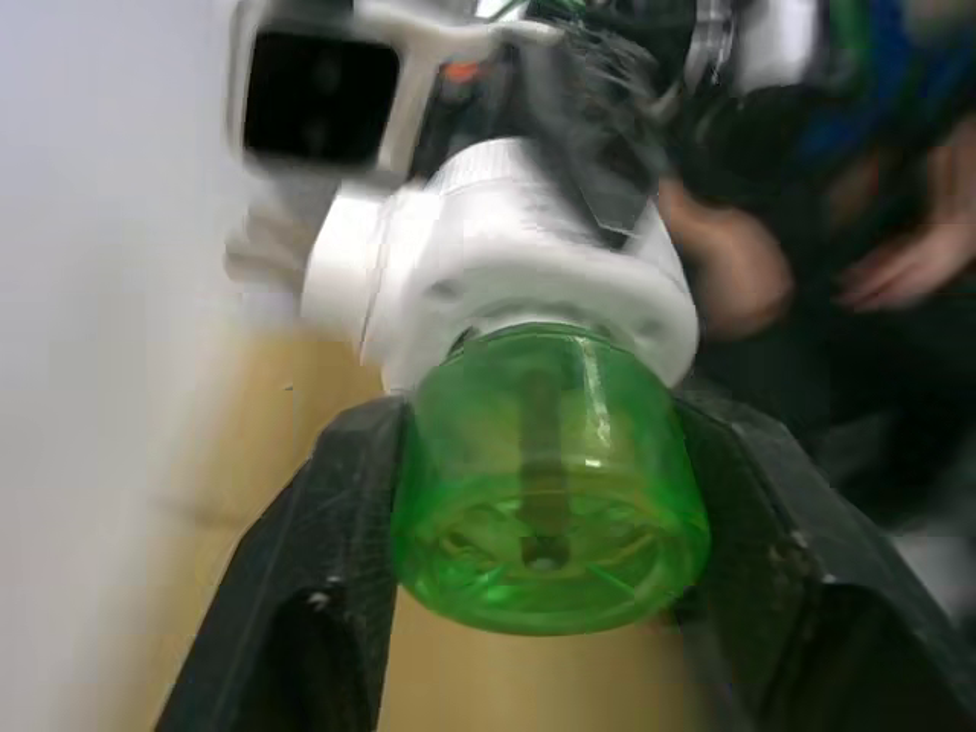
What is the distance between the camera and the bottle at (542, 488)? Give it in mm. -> 74
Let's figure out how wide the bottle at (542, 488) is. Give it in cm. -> 4.0
